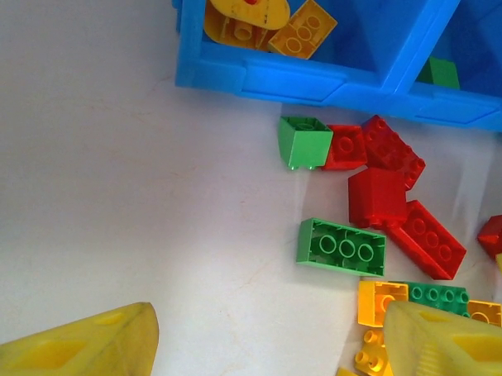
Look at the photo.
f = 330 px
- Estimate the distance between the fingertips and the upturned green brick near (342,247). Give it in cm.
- 15.9 centimeters, roughly.
